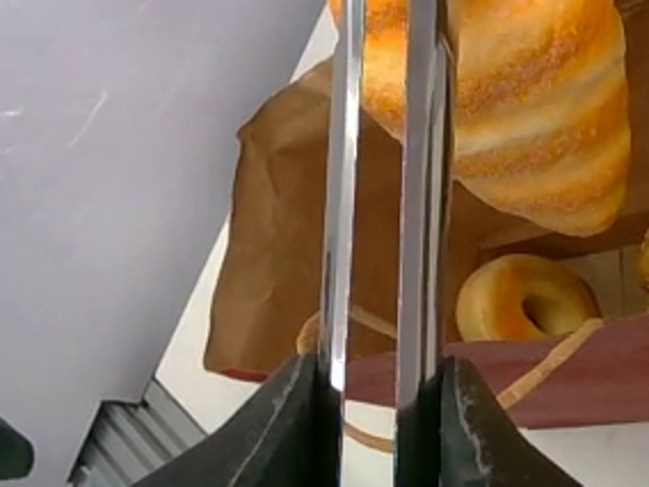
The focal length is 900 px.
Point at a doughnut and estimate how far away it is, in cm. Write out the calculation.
Pixel: (517, 298)
Edge pixels: (460, 297), (593, 297)
Size in pixels = 593 - 460 = 133 px
True size: about 8.6 cm
Depth = focal length * true size / size in pixels = 900 * 8.6 / 133 = 58.2 cm
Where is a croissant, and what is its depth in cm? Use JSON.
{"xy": [542, 131], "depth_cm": 22.0}
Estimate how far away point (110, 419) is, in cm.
90.8
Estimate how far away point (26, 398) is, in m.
0.846
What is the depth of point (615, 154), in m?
0.240
